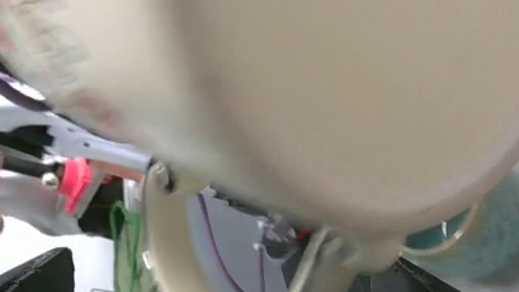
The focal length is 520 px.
### If objects in the photo were listed from top to bottom, which of the cream mug at <347, 51> or the handle at <321, 284> would come later?
The handle.

### Looking from the bottom of the picture upward, is the cream mug at <347, 51> seen later than the handle at <321, 284>?
Yes.

### To tow the cream mug at <347, 51> further from the centre of the photo, which side of it should the rope be tied to, right or left?
Right.

